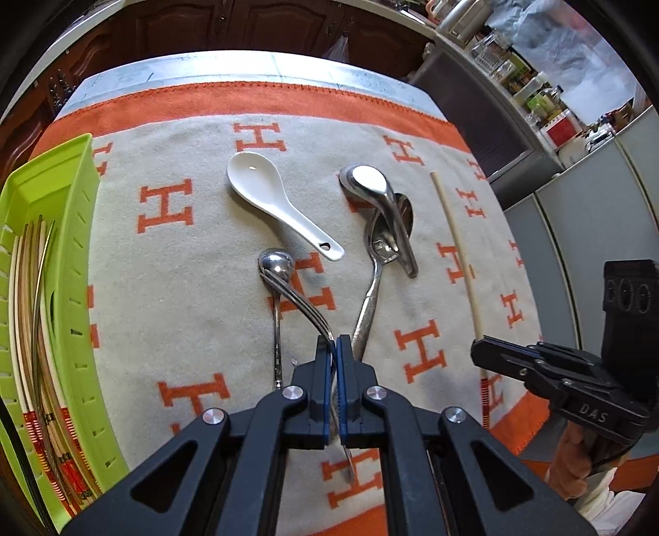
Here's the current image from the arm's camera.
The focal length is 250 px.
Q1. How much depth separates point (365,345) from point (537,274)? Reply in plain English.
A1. My estimate is 332 mm.

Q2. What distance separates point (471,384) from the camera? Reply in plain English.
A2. 207 mm.

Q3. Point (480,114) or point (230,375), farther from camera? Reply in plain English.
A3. Point (480,114) lies farther out.

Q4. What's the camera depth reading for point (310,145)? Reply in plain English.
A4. I'd say 225 mm.

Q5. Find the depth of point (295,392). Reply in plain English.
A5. Estimated at 78 mm.

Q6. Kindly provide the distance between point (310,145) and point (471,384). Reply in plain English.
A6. They're about 285 mm apart.

